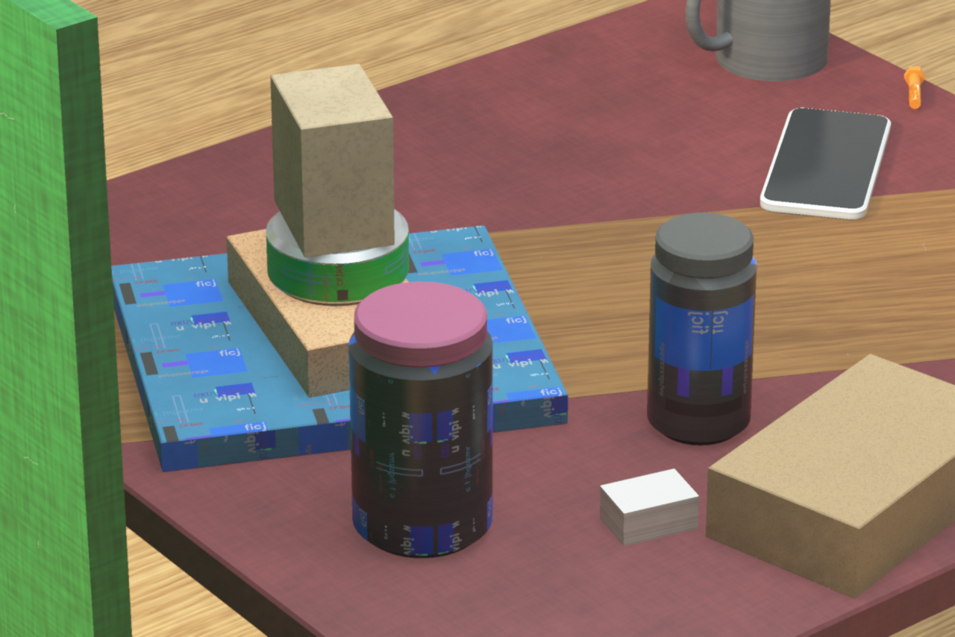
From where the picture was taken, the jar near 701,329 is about 2.1 metres away.
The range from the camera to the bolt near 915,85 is 2.6 metres.
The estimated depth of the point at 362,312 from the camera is 2.0 metres.
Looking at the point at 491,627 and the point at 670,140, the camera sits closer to the point at 491,627.
